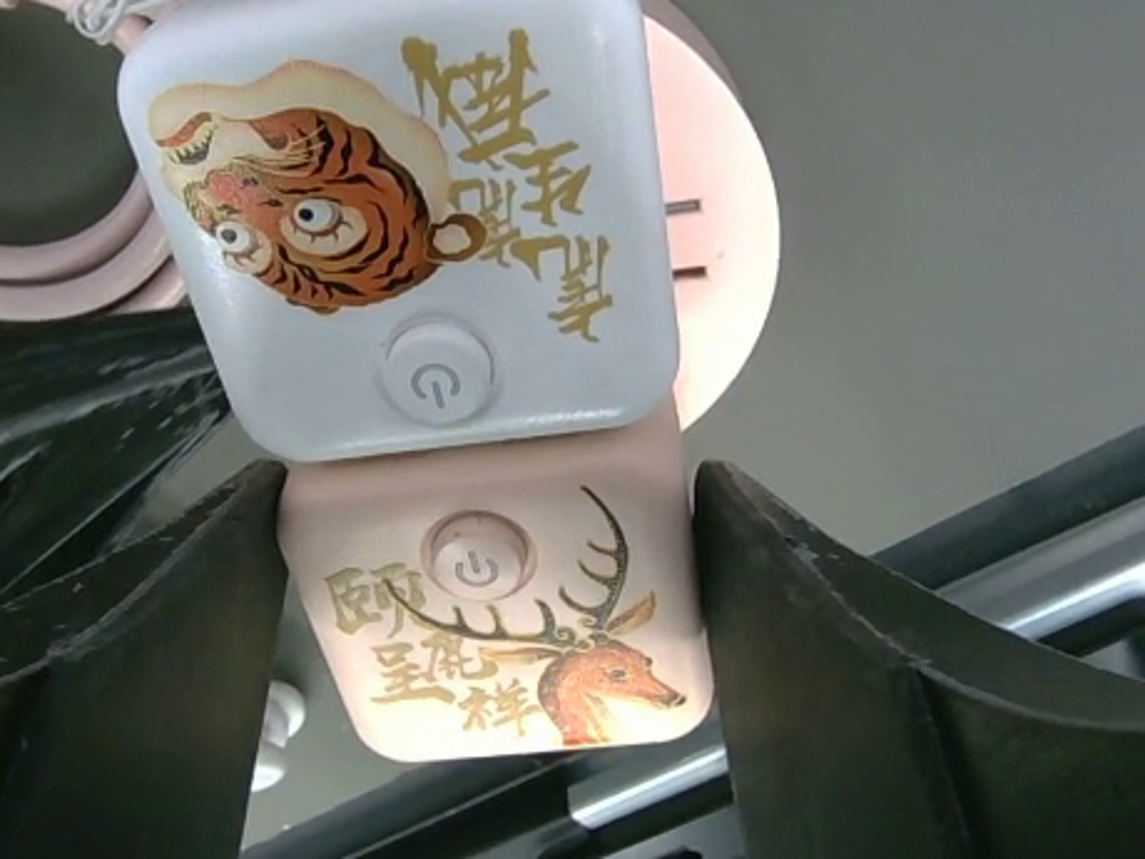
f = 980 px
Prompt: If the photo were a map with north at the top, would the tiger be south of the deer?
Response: no

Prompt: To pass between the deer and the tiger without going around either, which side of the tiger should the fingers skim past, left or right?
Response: right

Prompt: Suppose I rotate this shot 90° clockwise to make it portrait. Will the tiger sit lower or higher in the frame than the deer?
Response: higher

